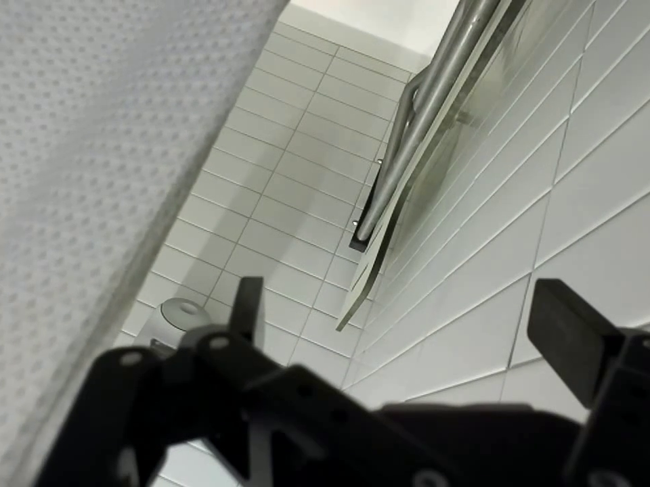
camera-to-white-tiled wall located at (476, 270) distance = 48 centimeters.
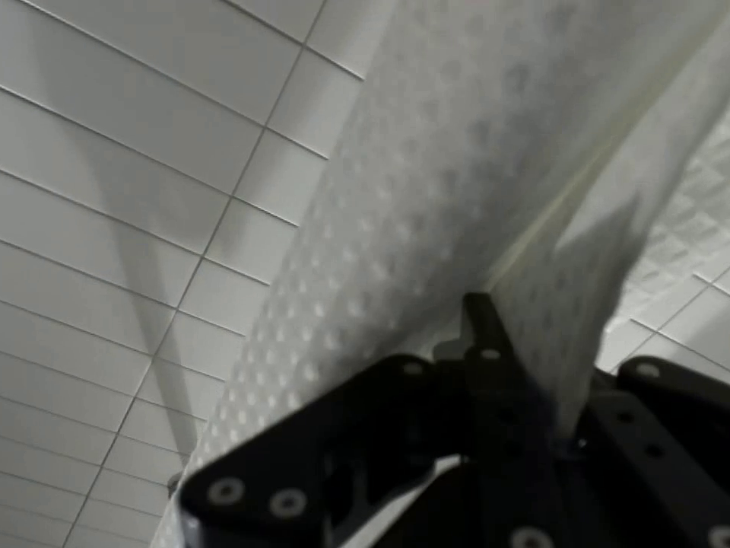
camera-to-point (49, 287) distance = 51 centimeters.
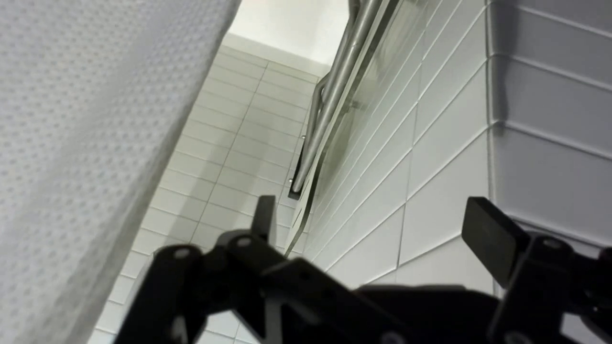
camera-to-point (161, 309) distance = 9 centimeters.
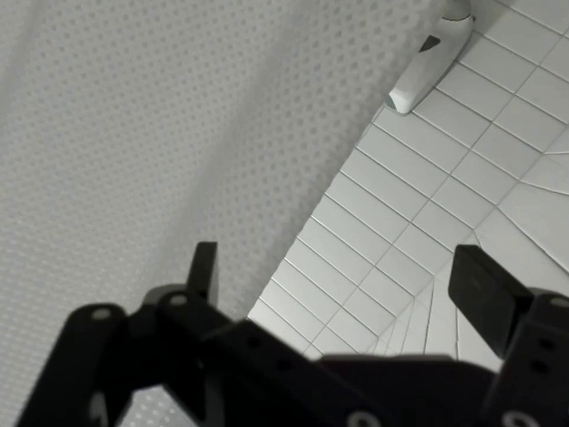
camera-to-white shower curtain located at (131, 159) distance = 33 centimeters.
